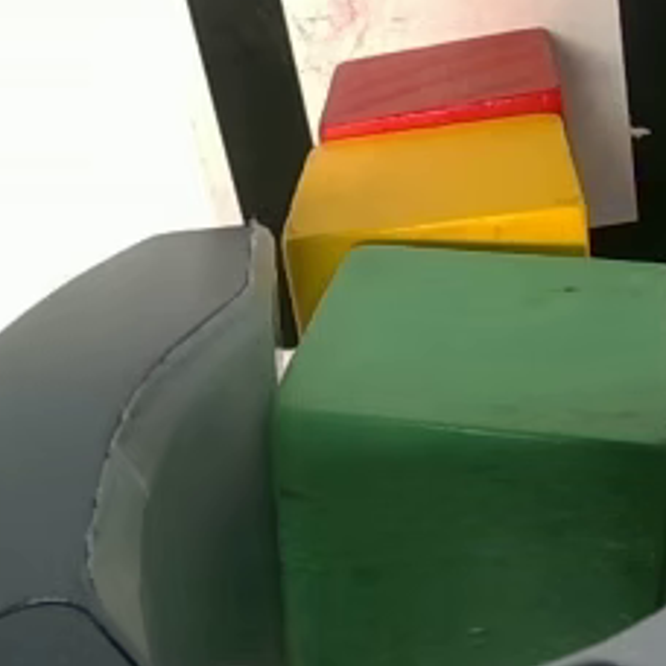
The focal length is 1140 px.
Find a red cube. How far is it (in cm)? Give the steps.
Location: (442, 83)
Edges: (329, 98), (560, 68)
Size in pixels = sqrt((560 - 329)^2 + (98 - 68)^2) = 233 px
Real size: about 4.0 cm
Depth = focal length * real size / size in pixels = 1140 * 4.0 / 233 = 19.6 cm
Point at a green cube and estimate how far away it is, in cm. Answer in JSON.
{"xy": [483, 454], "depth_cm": 11.0}
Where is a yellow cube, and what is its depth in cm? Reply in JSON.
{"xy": [436, 197], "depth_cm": 16.0}
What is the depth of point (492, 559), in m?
0.115
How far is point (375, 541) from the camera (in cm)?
11.7
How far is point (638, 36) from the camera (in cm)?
21.2
